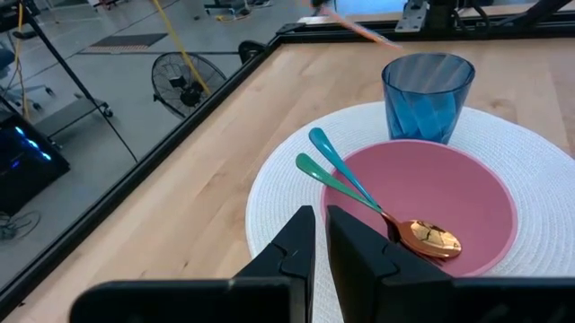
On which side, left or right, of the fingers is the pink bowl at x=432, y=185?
right

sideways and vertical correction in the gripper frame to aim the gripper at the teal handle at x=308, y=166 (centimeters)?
0.6 centimeters right; 3.7 centimeters down

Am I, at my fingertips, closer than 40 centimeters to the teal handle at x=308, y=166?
yep

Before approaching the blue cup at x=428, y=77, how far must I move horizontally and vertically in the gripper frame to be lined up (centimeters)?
14.6 centimeters right; 3.6 centimeters up

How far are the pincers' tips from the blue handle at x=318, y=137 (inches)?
approx. 7.1 inches

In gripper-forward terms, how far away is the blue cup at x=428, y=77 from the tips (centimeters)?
approx. 24.8 centimeters

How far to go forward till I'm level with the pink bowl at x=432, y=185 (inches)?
approx. 6.5 inches

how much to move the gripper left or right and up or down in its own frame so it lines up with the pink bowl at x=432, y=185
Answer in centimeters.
13.0 centimeters right; 6.1 centimeters down

